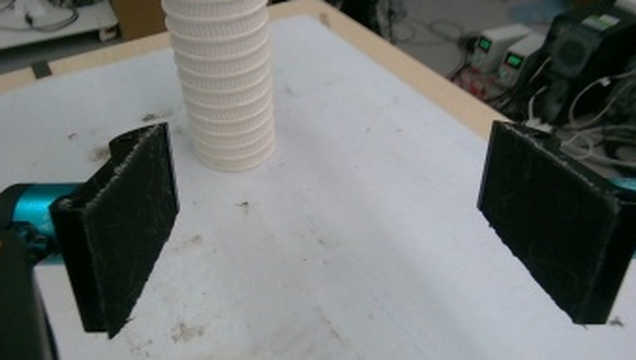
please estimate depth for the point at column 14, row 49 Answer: about 178.5 cm
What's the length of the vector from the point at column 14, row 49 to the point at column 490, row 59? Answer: about 211.4 cm
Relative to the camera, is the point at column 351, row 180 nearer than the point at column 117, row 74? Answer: yes
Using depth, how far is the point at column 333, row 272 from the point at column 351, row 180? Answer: about 9.8 cm
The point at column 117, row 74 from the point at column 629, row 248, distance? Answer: about 53.1 cm
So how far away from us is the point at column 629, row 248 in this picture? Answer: about 7.3 cm
